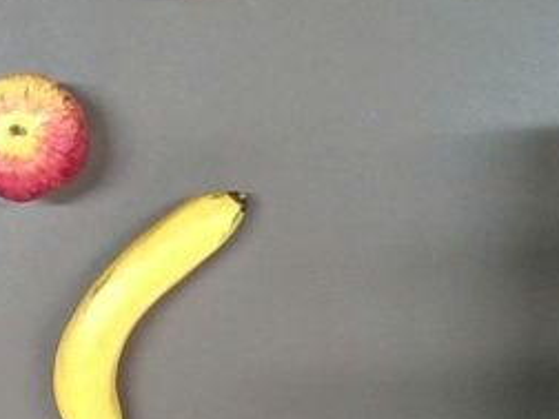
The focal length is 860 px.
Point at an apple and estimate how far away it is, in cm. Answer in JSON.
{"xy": [27, 138], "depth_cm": 48.2}
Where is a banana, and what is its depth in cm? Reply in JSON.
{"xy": [96, 333], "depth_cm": 52.3}
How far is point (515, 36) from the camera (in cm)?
52.4
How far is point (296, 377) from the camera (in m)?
0.561
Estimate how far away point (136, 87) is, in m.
0.537
